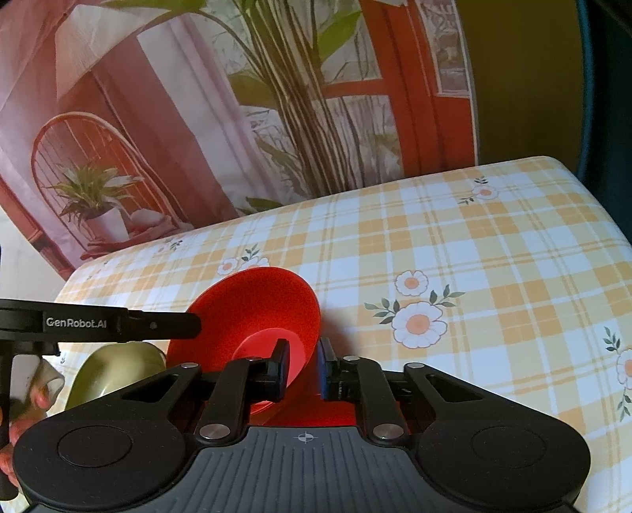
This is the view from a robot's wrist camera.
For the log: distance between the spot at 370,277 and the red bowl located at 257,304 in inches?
3.9 in
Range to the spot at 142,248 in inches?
18.9 in
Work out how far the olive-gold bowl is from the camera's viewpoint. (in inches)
9.4 in
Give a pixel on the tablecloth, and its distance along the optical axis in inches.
474,257, 8.7 in
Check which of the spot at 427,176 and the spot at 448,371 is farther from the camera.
The spot at 427,176
